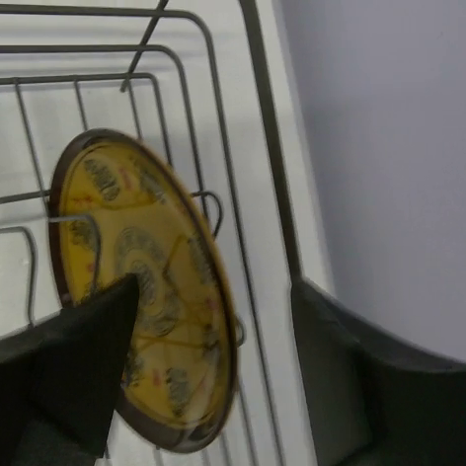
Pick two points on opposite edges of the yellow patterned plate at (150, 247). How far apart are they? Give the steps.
True size ≈ 14.9 cm
Edge pixels: (72, 140), (219, 431)
Apparent size = √((219 − 72)² + (431 − 140)²) = 326 px
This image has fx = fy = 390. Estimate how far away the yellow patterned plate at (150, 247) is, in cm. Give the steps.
Distance from the camera = focal length × true size / apparent size = 390 × 14.9 / 326 = 17.8 cm
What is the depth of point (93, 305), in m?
0.106
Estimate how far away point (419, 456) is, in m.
0.052
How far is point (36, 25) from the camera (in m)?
0.228
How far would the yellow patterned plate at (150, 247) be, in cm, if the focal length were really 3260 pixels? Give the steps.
Distance from the camera = focal length × true size / apparent size = 3260 × 14.9 / 326 = 149.0 cm
